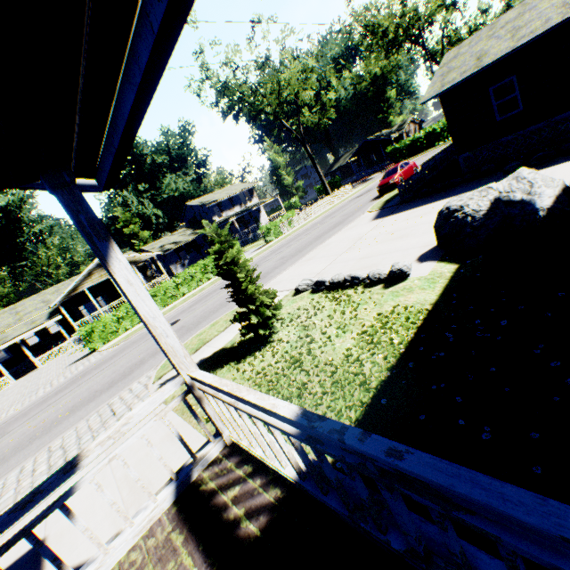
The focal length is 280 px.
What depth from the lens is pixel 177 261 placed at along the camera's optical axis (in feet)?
136

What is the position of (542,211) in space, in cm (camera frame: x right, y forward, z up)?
(570, 630, 162)

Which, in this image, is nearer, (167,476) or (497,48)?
(167,476)

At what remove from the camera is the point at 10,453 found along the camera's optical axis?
9727 mm

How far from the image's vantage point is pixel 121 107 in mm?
2166

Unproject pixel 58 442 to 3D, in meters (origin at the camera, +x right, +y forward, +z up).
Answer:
(-6.87, 8.64, -4.77)

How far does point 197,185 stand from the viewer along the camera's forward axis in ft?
187

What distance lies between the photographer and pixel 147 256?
105ft

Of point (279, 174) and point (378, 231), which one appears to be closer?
point (378, 231)

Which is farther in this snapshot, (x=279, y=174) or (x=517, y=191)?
(x=279, y=174)

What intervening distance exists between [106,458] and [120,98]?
3221 millimetres

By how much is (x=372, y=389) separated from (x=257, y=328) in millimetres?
4062

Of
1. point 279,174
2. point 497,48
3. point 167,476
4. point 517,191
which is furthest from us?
point 279,174

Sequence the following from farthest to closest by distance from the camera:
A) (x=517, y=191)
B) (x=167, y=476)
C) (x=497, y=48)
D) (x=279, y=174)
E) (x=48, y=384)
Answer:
(x=279, y=174)
(x=48, y=384)
(x=497, y=48)
(x=517, y=191)
(x=167, y=476)

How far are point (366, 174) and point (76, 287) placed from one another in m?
55.6

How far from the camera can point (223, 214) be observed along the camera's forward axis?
47.0 meters

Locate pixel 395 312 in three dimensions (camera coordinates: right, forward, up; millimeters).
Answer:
(2511, 6453, -615)

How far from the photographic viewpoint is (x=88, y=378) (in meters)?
14.1

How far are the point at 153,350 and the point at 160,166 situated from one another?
2249 inches

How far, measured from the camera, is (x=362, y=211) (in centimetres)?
2134

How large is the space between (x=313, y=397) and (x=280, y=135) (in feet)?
152

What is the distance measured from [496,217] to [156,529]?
830 centimetres

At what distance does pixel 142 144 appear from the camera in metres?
56.6
